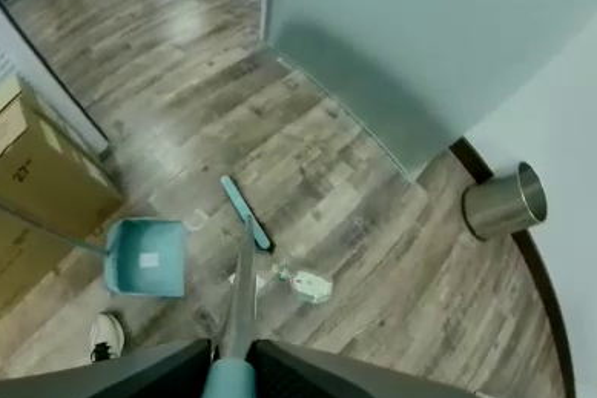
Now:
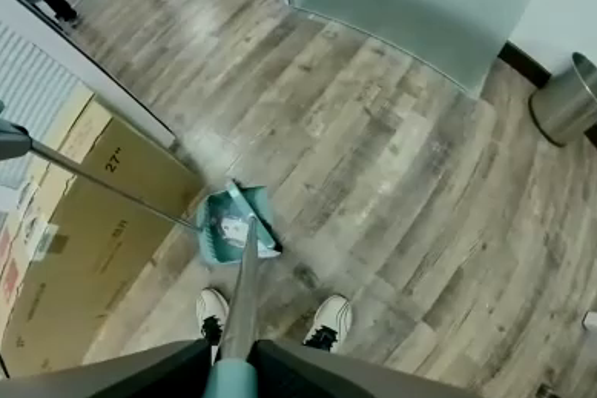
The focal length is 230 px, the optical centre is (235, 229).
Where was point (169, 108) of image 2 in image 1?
[111, 111]
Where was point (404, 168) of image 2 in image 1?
[322, 235]
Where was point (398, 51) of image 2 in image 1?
[350, 118]
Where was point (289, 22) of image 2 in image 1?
[256, 58]
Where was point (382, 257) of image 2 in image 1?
[282, 317]
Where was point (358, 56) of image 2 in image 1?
[311, 112]
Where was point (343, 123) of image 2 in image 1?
[275, 177]
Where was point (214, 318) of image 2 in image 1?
[105, 345]
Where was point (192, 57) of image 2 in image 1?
[151, 65]
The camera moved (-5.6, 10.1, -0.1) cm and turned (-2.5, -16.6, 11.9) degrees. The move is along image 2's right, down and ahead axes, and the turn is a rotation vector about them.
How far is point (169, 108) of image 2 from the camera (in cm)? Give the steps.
Match in image 1: (111, 111)
Lens distortion: too large to triangulate
Estimated depth ≈ 95.9 cm
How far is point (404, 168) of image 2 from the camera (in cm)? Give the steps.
Match in image 1: (322, 235)
Lens distortion: too large to triangulate
Estimated depth ≈ 61.1 cm
